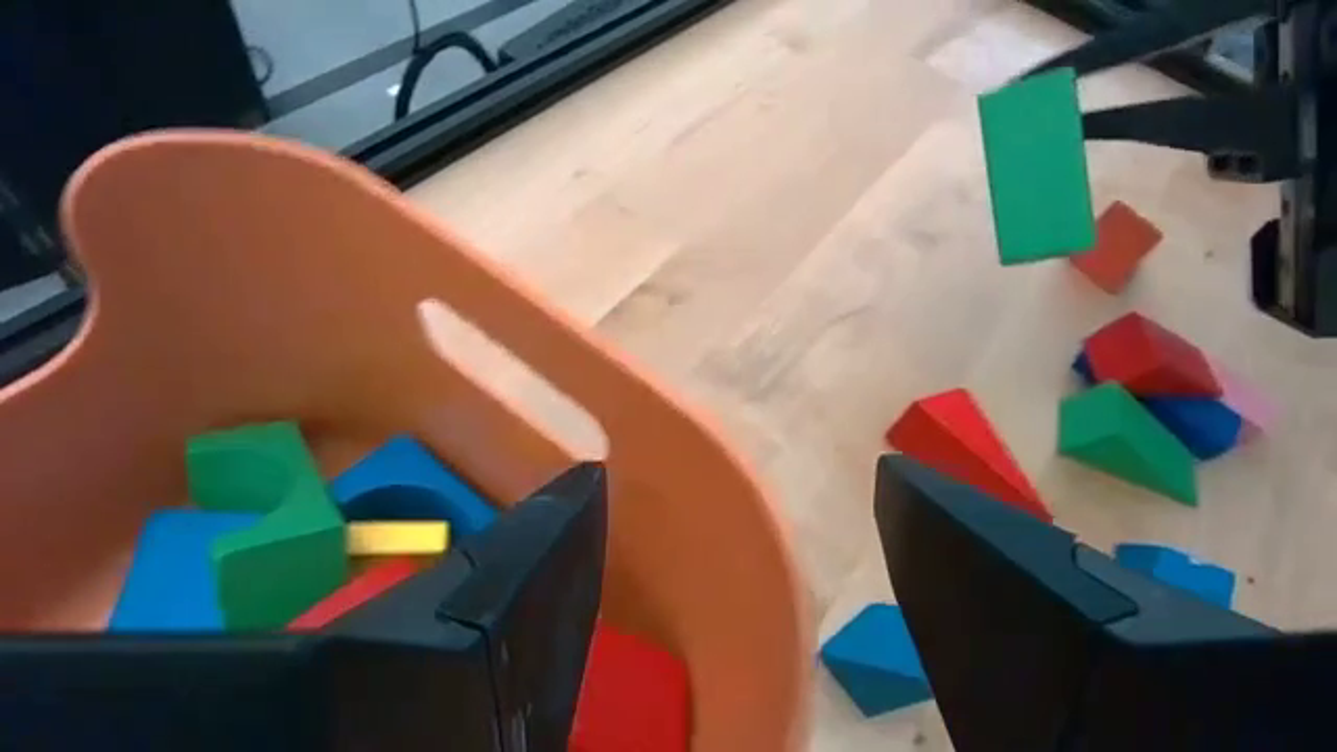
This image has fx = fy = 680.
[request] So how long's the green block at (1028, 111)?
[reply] 6.1 cm.
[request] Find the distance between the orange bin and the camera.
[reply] 17.0 cm.
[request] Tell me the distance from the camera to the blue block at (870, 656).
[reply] 21.8 cm.
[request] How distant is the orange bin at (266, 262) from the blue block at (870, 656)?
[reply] 21.1 cm.
